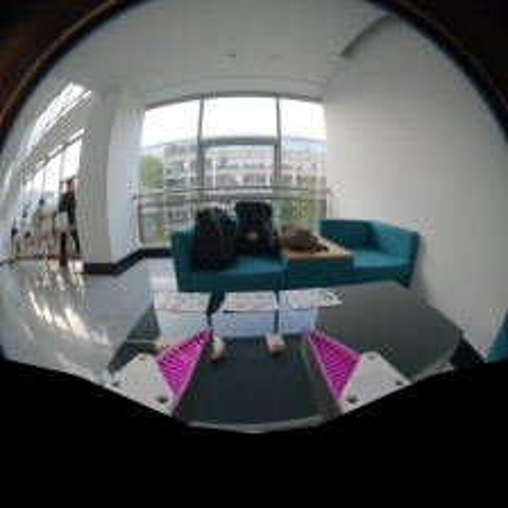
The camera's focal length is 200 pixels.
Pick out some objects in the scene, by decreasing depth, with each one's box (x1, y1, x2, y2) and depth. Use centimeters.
teal armchair: [318, 218, 420, 288]; 157.1 cm
black backpack: [236, 202, 272, 254]; 155.7 cm
teal sofa: [170, 220, 417, 293]; 151.2 cm
brown bag: [277, 225, 329, 252]; 126.8 cm
teal armchair: [170, 222, 288, 293]; 116.2 cm
black backpack: [193, 206, 238, 270]; 115.3 cm
printed paper sheet: [222, 293, 279, 311]; 78.4 cm
printed paper sheet: [288, 288, 342, 311]; 78.3 cm
printed paper sheet: [154, 293, 211, 313]; 75.6 cm
pink object: [265, 333, 286, 354]; 49.2 cm
pink object: [211, 336, 225, 361]; 47.4 cm
pink object: [154, 333, 188, 352]; 47.0 cm

